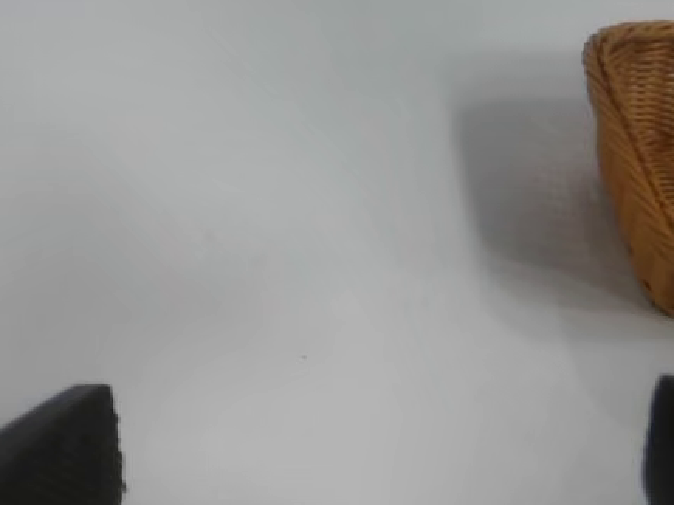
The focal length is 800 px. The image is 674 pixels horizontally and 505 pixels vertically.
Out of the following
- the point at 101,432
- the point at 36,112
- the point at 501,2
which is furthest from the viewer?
the point at 501,2

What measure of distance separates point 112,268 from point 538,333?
242 mm

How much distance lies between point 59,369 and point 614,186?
0.324 m

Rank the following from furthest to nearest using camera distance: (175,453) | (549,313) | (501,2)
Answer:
(501,2) → (549,313) → (175,453)

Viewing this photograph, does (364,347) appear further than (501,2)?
No

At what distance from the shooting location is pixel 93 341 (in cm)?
43.2

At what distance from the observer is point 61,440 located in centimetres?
10.2

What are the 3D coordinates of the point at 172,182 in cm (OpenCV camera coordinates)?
(-10.2, -4.4, 50.9)

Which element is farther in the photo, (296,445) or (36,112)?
(36,112)

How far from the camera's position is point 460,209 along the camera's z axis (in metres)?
0.498

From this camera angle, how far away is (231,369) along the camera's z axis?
0.421m

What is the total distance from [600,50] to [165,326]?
293 millimetres

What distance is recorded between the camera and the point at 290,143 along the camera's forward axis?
21.03 inches

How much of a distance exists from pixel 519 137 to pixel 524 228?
3.33 inches

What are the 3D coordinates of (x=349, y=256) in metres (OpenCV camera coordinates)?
(0.007, 0.002, 0.472)

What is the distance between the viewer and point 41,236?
1.574 feet

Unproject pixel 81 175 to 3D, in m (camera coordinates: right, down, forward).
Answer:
(-0.158, -0.047, 0.511)

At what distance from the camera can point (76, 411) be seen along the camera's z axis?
0.112 meters

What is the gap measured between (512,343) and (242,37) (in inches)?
12.58

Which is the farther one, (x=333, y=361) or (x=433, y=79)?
(x=433, y=79)

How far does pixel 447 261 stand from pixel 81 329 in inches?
8.12

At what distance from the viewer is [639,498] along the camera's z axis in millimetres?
115

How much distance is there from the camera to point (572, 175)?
518 millimetres
